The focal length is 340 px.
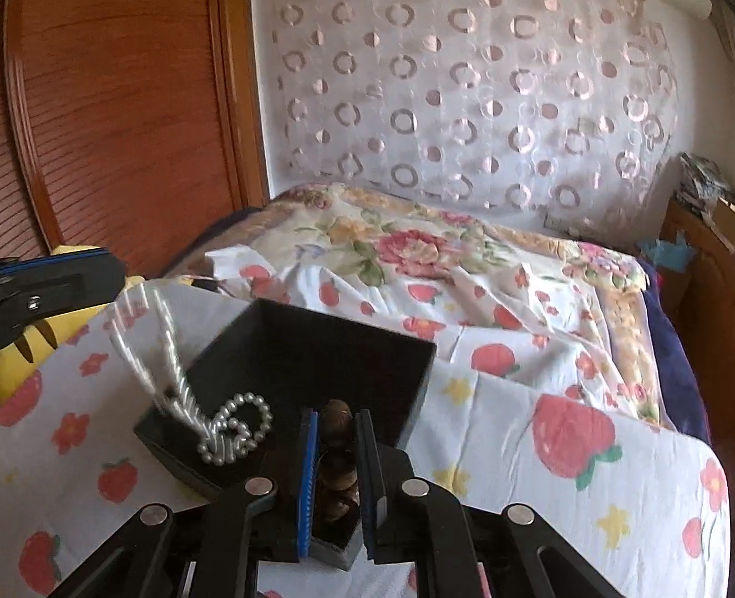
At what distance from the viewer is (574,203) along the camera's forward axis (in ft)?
5.23

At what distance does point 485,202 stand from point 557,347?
148.8 cm

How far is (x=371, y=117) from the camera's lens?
5.727 feet

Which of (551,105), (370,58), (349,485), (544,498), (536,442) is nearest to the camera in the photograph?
(349,485)

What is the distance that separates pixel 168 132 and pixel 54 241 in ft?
1.54

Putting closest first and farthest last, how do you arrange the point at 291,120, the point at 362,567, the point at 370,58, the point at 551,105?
1. the point at 362,567
2. the point at 551,105
3. the point at 370,58
4. the point at 291,120

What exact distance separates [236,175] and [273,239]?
0.40 meters

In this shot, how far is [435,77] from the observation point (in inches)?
59.13

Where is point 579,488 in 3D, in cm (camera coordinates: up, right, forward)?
(-11.8, 14.5, 16.8)

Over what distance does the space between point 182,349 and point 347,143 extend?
188.3cm

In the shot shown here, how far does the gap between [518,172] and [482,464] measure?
1825mm

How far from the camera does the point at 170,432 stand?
0.16m

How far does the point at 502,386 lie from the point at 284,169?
2167 mm

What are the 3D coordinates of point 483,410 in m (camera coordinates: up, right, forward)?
(-0.077, 0.084, 0.224)

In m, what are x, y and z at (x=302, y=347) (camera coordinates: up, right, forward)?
(-0.033, -0.045, 0.231)

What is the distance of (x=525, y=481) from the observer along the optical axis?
0.18 m

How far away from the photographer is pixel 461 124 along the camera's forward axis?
1.61 metres

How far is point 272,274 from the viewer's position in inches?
32.68

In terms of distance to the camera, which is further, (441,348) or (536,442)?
(441,348)

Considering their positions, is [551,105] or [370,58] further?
[370,58]

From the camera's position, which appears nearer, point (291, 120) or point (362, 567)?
point (362, 567)

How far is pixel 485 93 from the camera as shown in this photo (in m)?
1.47

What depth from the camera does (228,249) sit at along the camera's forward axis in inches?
33.32
